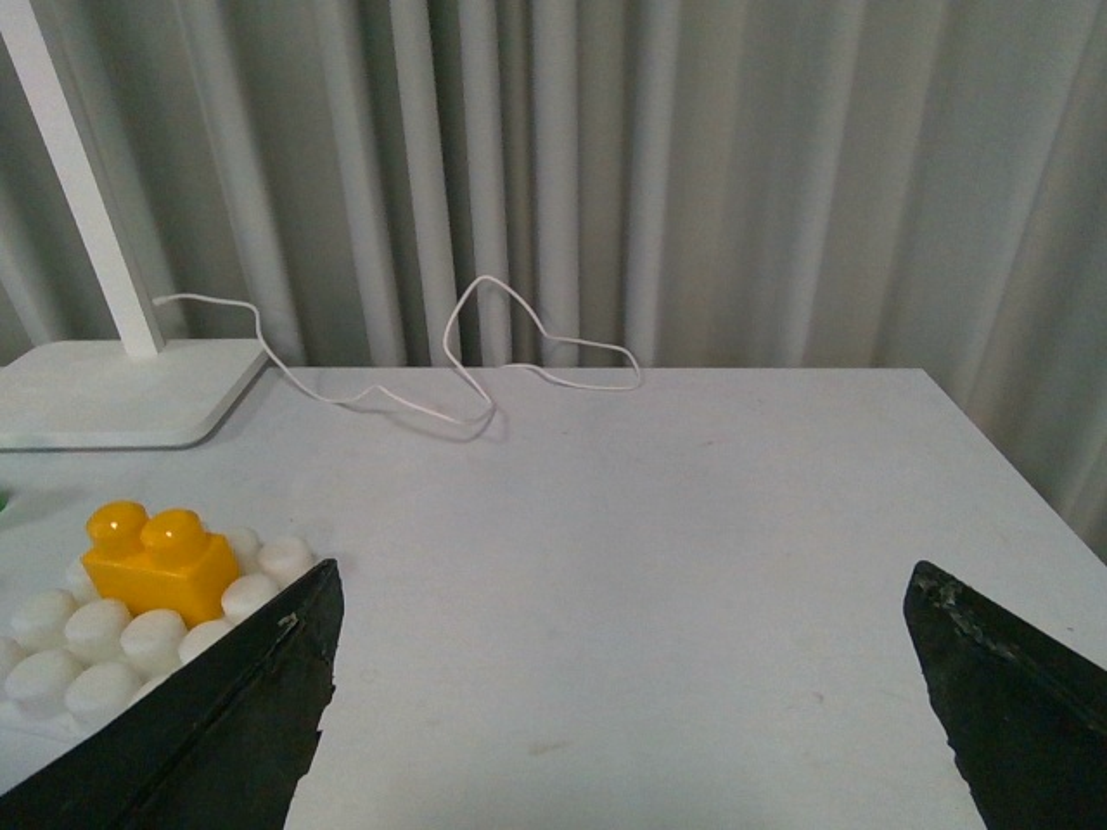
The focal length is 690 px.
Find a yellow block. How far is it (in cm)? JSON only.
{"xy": [147, 562], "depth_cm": 31.5}
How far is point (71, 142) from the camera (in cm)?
49.2
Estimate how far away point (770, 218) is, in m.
0.58
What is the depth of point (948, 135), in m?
0.54
